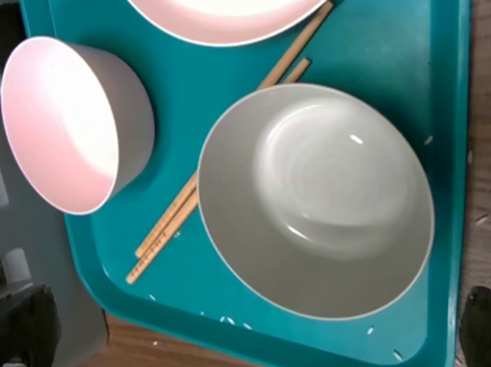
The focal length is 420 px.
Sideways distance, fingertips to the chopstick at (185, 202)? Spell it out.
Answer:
Left two inches.
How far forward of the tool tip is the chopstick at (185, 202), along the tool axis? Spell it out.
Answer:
Seven inches.
